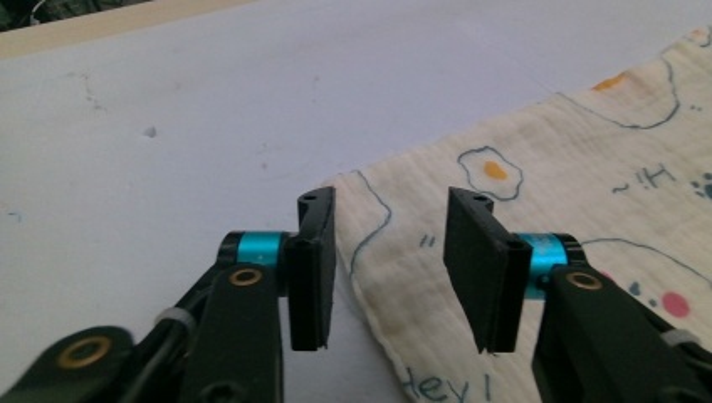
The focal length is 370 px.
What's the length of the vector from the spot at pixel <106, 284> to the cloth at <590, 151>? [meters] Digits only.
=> 0.205
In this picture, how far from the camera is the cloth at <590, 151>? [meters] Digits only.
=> 0.166
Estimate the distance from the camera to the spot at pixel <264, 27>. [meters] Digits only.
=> 0.220
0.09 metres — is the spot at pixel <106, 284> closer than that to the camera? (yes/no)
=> no
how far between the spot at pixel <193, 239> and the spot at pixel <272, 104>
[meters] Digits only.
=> 0.078
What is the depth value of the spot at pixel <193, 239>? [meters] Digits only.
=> 0.137
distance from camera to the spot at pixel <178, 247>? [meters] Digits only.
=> 0.135
